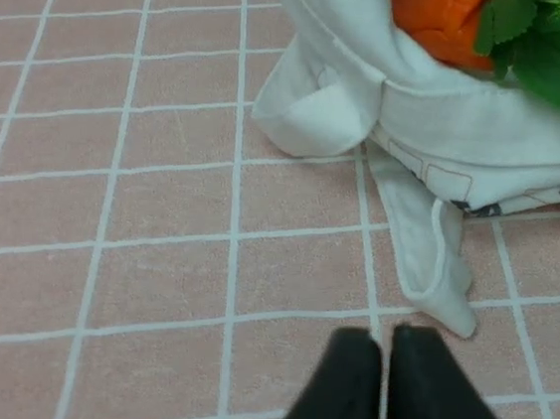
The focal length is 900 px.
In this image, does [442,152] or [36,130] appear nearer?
[442,152]

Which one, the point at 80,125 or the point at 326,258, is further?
the point at 80,125

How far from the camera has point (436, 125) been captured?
0.896 ft

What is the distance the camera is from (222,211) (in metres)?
0.33

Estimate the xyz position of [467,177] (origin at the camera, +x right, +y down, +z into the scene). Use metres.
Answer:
(0.060, -0.010, 0.284)

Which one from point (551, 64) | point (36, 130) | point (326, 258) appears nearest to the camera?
point (551, 64)

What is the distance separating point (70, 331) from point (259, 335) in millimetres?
59

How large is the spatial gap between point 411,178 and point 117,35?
16.5 cm

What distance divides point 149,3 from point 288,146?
144 mm

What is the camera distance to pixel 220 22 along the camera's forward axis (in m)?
0.42

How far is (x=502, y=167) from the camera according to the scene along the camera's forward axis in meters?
0.28

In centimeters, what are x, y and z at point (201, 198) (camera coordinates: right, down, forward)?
(-2.8, -0.4, 33.3)

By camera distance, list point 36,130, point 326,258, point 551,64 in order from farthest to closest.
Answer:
point 36,130 → point 326,258 → point 551,64

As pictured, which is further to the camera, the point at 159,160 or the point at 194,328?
the point at 159,160

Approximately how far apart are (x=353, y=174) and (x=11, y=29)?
18.2 centimetres

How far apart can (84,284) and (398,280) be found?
0.10m

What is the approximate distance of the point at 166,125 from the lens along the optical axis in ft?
1.19

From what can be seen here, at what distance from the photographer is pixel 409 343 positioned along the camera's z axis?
0.354ft

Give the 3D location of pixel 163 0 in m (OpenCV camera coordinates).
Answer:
(-0.055, -0.100, 0.432)

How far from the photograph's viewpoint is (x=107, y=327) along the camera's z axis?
0.29 meters

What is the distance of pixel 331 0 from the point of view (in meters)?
0.26

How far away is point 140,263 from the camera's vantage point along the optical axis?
31.1 centimetres
